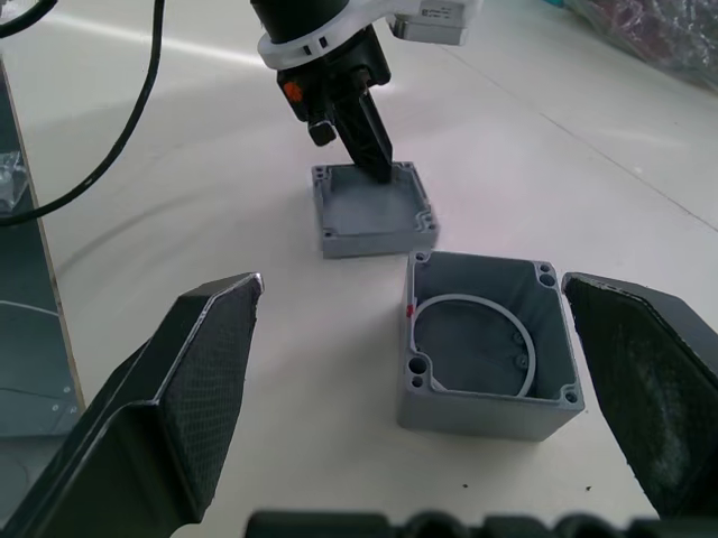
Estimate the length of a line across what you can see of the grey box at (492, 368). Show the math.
True size ~ 8.0 cm
Edge pixels: (486, 435), (502, 258)
Size in the image = sqrt((502 - 486)**2 + (435 - 258)**2) = 178 px
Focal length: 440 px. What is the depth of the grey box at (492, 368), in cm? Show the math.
Depth = focal length * true size / size in the image = 440 * 8.0 / 178 = 19.8 cm
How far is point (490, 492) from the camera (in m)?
0.18
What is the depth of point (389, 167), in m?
0.28
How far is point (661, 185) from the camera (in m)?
0.32
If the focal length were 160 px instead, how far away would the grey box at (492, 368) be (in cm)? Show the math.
Depth = focal length * true size / size in the image = 160 * 8.0 / 178 = 7.2 cm
